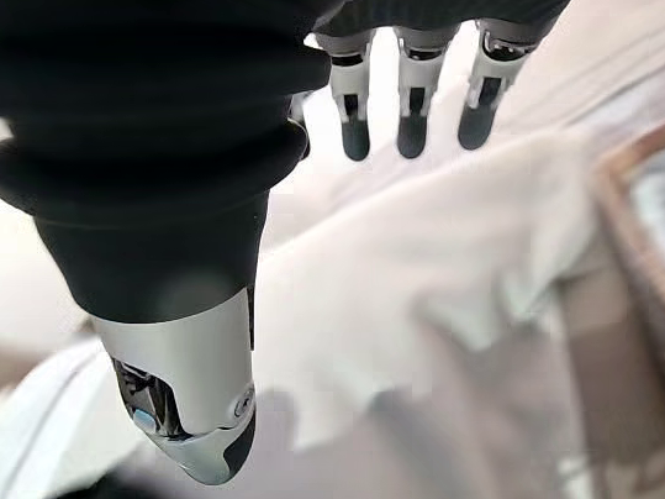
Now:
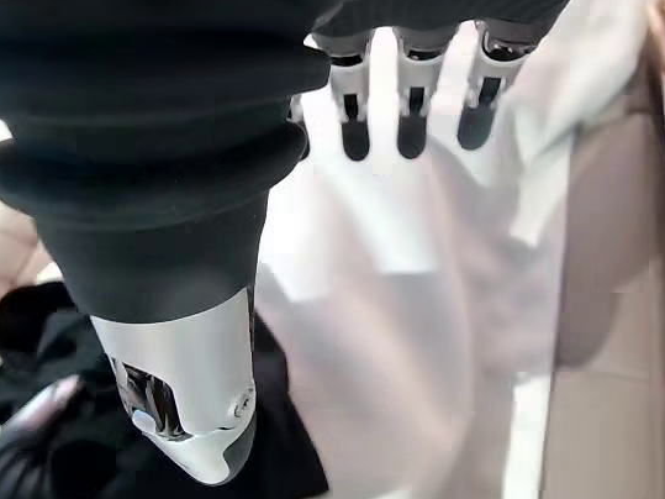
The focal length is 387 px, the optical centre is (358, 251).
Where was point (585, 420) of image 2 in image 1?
out of view
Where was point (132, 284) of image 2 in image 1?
on the gripper
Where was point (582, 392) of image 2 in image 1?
out of view
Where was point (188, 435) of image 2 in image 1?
on the gripper
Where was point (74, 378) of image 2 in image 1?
out of view
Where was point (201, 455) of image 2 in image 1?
on the gripper
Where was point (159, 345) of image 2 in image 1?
on the gripper
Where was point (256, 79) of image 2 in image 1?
on the gripper
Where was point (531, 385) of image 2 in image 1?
out of view
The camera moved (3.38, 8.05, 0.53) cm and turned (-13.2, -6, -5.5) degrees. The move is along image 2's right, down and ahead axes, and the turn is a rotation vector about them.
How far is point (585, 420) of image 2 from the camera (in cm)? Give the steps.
In image 1: out of view, so can't triangulate
Estimated depth ≈ 25.6 cm
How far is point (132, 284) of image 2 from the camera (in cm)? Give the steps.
In image 1: it moves with the camera, so can't triangulate
Estimated depth ≈ 6.5 cm
